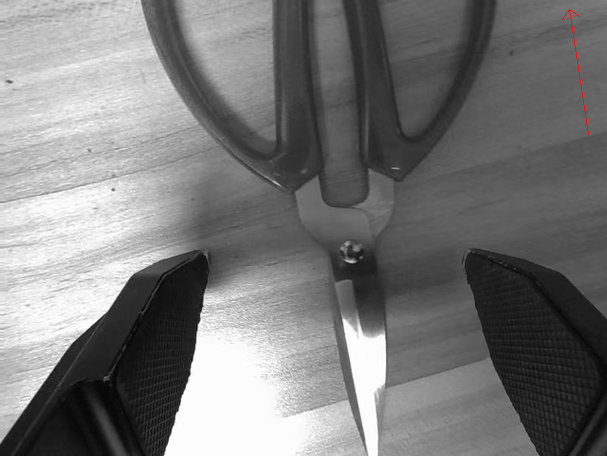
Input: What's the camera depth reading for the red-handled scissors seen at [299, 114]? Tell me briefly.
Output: From where the picture was taken, the red-handled scissors seen at [299, 114] is about 10.0cm away.
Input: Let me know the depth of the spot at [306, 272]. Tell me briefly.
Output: Measured from the camera, the spot at [306, 272] is 10.9cm away.
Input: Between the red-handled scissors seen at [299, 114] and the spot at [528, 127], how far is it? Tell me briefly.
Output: Straight-line distance, the spot at [528, 127] to the red-handled scissors seen at [299, 114]: 6.7cm.
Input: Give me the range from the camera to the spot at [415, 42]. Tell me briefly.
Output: The range from the camera to the spot at [415, 42] is 10.3cm.
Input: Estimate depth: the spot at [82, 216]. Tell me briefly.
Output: From the viewpoint of this photo, the spot at [82, 216] is 10.4cm away.
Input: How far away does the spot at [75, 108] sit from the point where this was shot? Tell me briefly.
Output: The spot at [75, 108] has a depth from the camera of 10.1cm.
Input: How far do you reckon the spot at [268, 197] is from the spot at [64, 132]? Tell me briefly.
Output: As the crow flies, the spot at [268, 197] to the spot at [64, 132] is 5.8cm.
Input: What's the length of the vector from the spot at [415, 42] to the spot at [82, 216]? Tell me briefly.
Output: The spot at [415, 42] and the spot at [82, 216] are 10.5cm apart.
